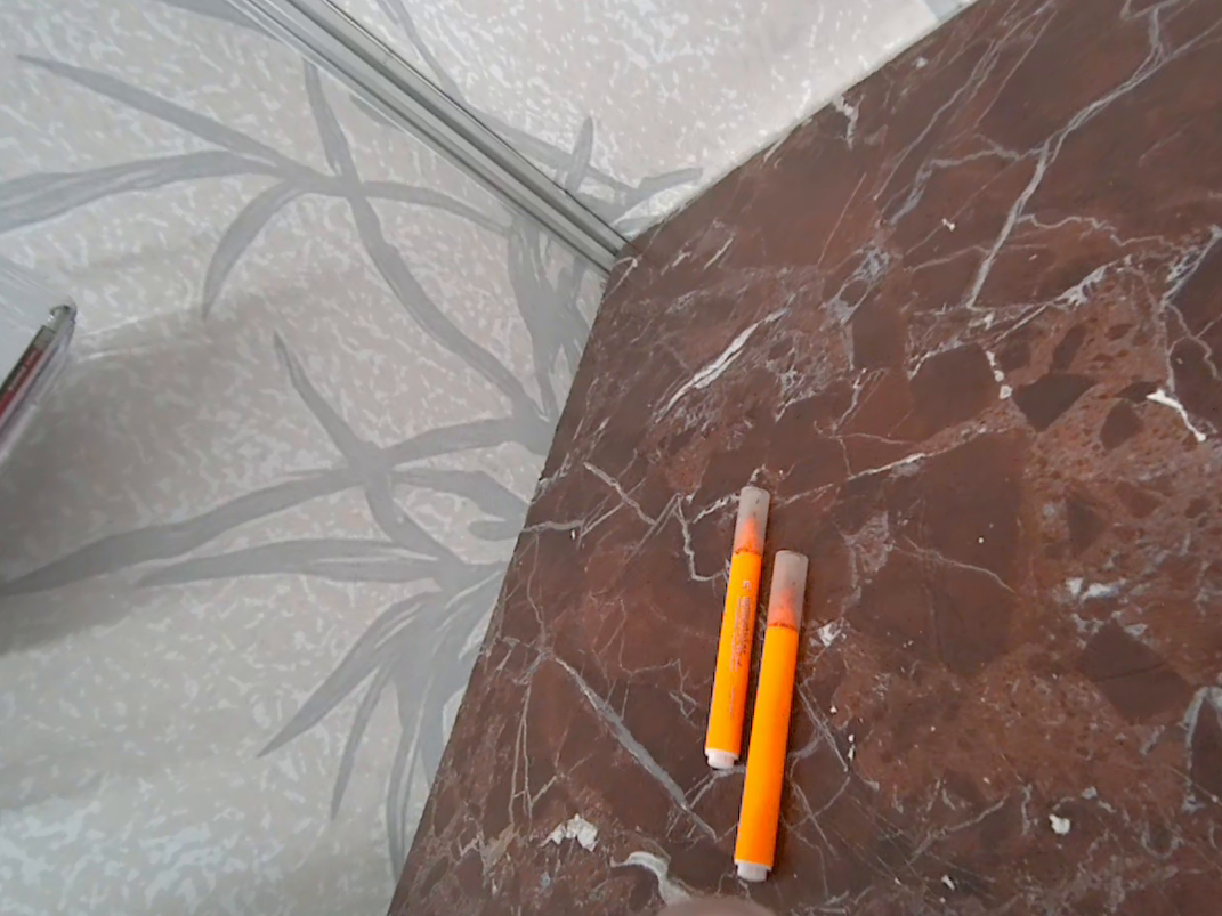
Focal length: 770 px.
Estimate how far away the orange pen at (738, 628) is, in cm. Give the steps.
True size ≈ 13.4 cm
Edges: (720, 769), (758, 488)
Apparent size = √((758 − 720)² + (769 − 488)²) = 284 px
Distance = focal length × true size / apparent size = 770 × 13.4 / 284 = 36.3 cm
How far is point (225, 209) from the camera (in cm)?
59.5
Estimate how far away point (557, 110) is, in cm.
66.3
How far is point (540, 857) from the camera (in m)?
0.441
